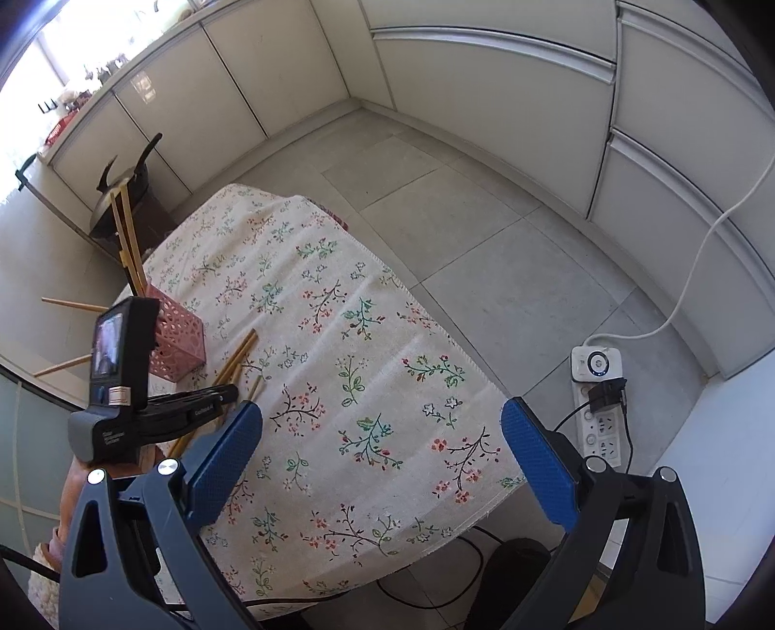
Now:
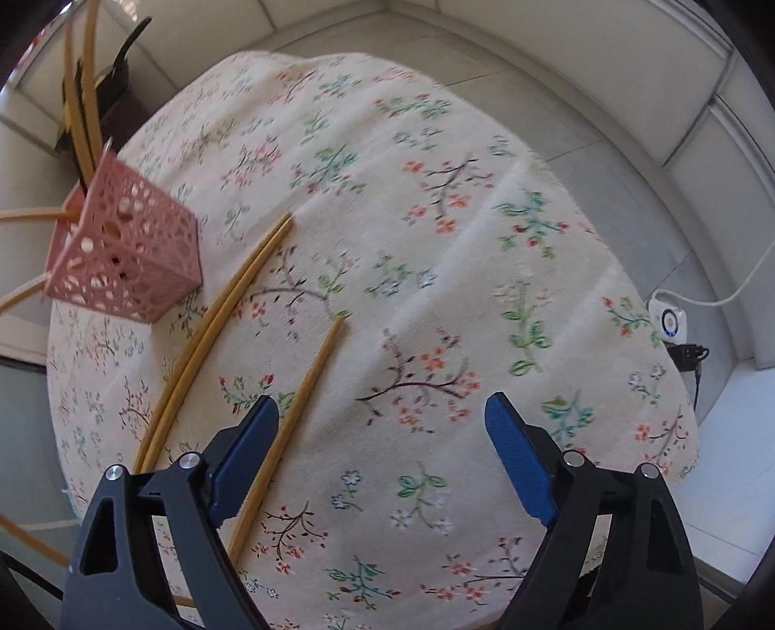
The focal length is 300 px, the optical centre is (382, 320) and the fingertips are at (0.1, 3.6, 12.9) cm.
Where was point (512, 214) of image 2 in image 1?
[350, 317]
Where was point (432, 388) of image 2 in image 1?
[303, 413]
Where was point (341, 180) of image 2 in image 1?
[273, 304]
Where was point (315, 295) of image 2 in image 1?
[257, 368]
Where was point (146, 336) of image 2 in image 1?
[172, 389]
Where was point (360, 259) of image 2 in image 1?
[277, 349]
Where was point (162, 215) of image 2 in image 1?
[182, 321]
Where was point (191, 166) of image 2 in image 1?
[198, 286]
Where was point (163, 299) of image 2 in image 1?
[183, 368]
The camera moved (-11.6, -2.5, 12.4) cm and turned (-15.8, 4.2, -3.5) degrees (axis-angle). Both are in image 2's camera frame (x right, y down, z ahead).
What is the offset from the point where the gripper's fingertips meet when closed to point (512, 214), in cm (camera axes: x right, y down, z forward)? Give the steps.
In image 1: (350, 317)
Lens distortion: too large to triangulate
Depth ≈ 14.3 cm
Right of the camera ≈ 7.0 cm
Down from the camera ≈ -5.7 cm
Offset = (right, down, depth) − fingertips = (7.0, -5.7, 14.3) − (0.1, 3.6, 12.9) = (6.9, -9.3, 1.4) cm
Would the fingertips close on that exact spot? no
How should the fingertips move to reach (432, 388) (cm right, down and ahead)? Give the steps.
In image 1: (303, 413)
Lens distortion: too large to triangulate
Depth ≈ 13.5 cm
Right of the camera = (x − centre x) × depth ÷ focal length = (432 − 382) × 13.5 ÷ 300 = 2.2 cm
Down from the camera = (y − centre y) × depth ÷ focal length = (388 − 320) × 13.5 ÷ 300 = 3.1 cm
Offset = (right, down, depth) − fingertips = (2.2, 3.1, 13.5) − (0.1, 3.6, 12.9) = (2.1, -0.5, 0.6) cm
Would the fingertips close on that exact spot? maybe
